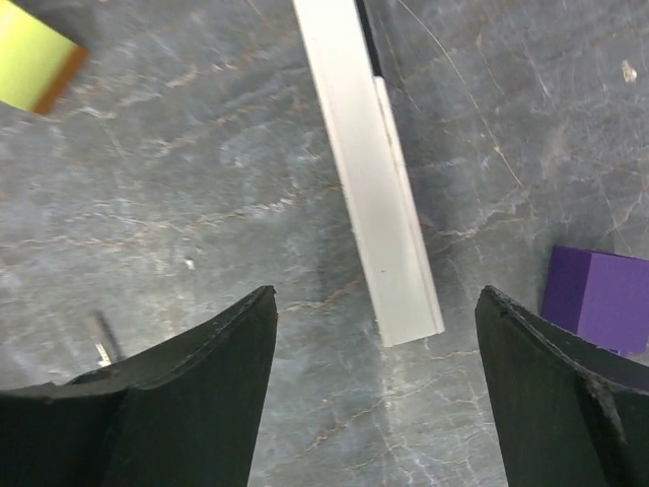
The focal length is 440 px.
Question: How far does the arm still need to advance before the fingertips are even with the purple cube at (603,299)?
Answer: 1.1 centimeters

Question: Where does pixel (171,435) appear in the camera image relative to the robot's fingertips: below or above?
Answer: below

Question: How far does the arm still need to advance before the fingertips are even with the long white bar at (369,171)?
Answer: 4.3 centimeters

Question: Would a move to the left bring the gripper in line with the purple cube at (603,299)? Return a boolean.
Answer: false

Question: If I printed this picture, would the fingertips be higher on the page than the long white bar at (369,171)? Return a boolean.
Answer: false

